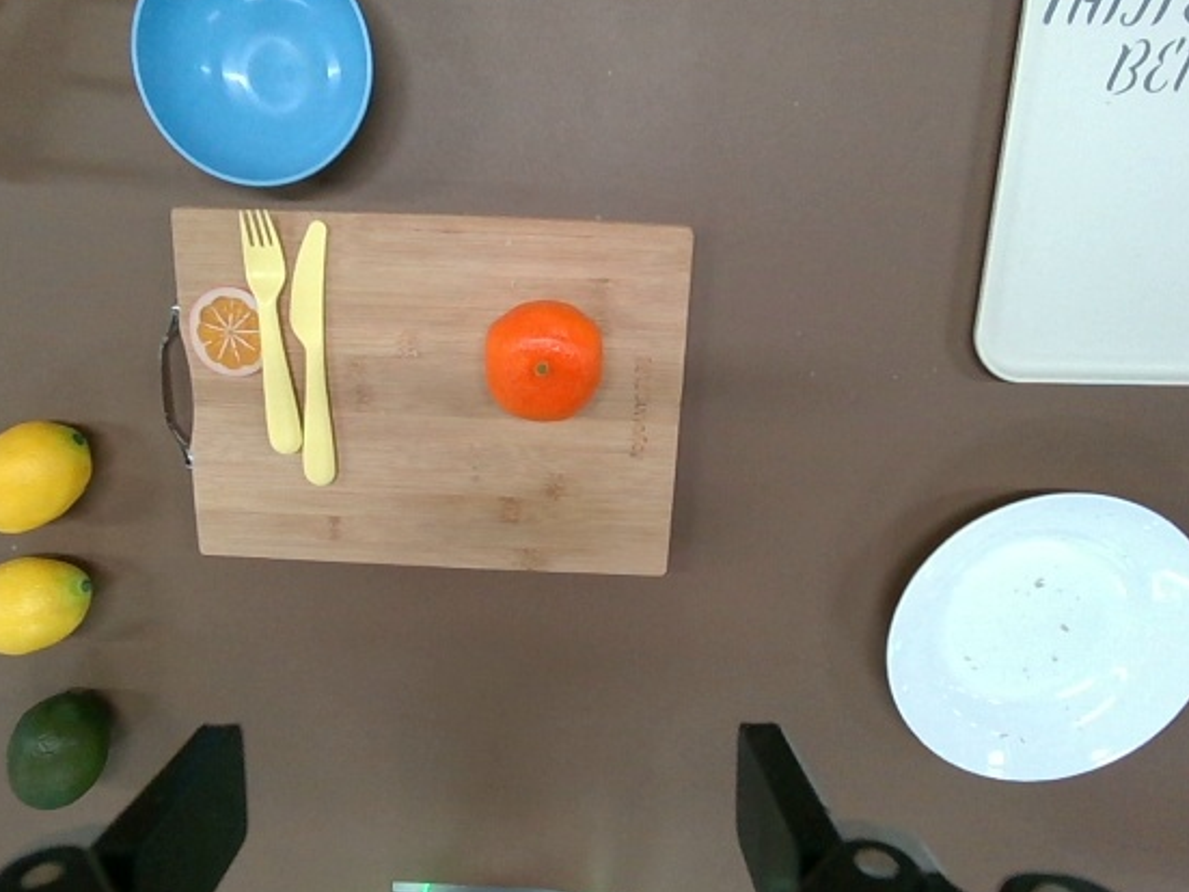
1. If x were measured leftward from the right edge, which of the white plate located at column 1054, row 631 and the image centre would have the higher x, the object or the centre?
Options: the object | the centre
the centre
2. In a list sorted by decreasing x-coordinate, would an object exactly at the image centre come before or after the white plate located at column 1054, row 631?
Options: after | before
after
